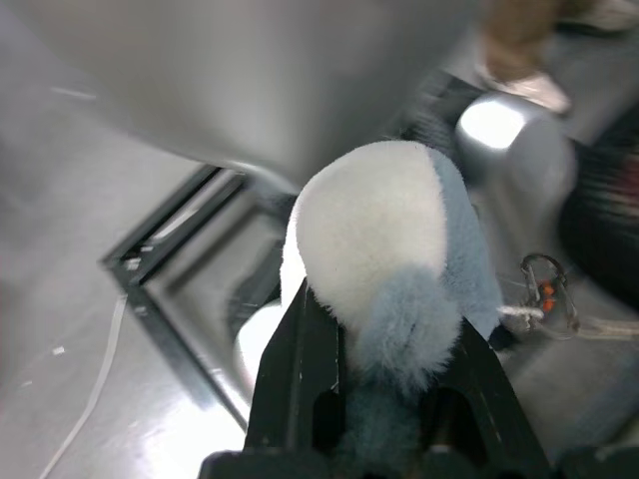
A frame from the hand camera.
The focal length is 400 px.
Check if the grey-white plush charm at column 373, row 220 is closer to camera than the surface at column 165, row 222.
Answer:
Yes
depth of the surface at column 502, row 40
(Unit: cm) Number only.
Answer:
94.3
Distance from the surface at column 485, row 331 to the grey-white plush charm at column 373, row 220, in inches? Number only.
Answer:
1.4
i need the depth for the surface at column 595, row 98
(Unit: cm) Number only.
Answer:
93.8
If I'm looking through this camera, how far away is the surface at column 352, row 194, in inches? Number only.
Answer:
3.2
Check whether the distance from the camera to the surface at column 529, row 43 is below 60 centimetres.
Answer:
No
